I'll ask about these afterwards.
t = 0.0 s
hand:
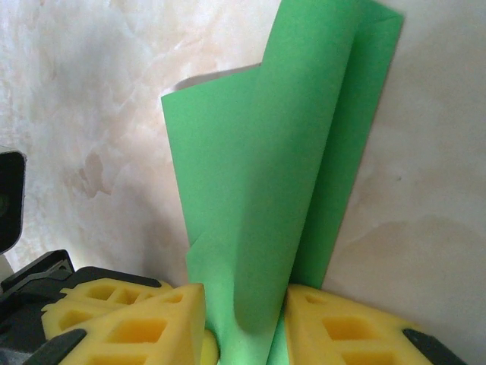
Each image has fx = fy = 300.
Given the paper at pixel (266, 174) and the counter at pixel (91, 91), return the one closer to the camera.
paper
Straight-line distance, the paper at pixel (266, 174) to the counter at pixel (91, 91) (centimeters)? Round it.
14
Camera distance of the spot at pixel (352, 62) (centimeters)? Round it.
7
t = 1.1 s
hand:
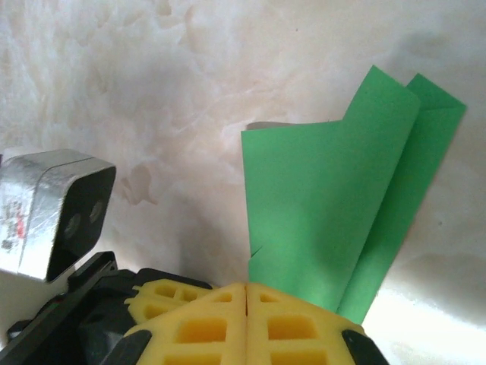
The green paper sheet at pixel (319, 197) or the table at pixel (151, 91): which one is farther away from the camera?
table
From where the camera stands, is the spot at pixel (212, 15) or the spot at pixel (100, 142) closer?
spot at pixel (212, 15)
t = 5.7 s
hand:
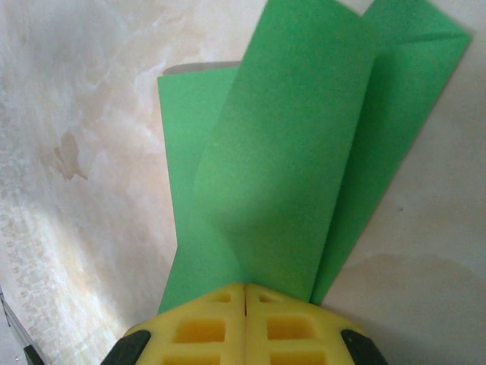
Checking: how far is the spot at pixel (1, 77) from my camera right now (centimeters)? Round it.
23
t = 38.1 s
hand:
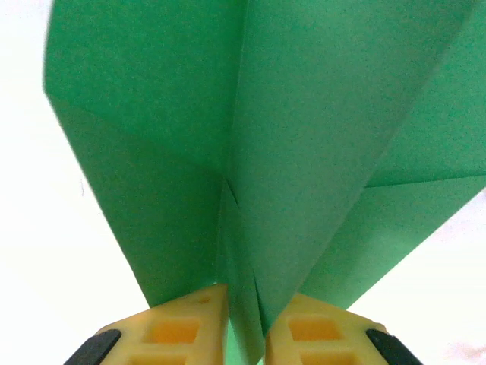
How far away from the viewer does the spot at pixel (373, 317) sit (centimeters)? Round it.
11
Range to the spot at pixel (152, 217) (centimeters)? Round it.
7
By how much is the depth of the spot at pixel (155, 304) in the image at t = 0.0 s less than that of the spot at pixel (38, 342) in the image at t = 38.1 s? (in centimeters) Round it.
3
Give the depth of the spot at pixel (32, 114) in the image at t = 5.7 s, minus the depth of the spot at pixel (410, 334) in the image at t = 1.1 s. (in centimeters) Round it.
10
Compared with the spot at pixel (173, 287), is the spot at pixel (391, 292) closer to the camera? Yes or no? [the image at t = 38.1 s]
No.
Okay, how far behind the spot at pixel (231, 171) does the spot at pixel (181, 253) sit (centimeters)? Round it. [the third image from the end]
4
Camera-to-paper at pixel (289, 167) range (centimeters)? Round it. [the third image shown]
7
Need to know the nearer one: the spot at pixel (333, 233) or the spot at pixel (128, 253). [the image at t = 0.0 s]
spot at pixel (333, 233)
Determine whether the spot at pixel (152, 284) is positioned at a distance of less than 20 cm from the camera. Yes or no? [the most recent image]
Yes.
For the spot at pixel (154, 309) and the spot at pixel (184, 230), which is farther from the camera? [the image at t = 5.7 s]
spot at pixel (154, 309)
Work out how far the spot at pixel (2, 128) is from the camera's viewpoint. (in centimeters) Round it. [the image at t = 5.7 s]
27
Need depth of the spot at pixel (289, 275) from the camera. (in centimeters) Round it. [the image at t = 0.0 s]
9
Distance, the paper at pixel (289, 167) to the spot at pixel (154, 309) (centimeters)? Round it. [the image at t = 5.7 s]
11
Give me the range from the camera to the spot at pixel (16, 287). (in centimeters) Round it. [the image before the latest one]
43
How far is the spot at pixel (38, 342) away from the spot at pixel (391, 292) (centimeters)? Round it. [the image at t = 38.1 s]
13
